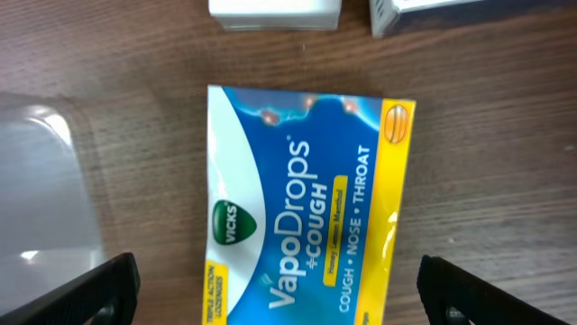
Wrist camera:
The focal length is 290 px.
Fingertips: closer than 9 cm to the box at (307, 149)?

Yes.

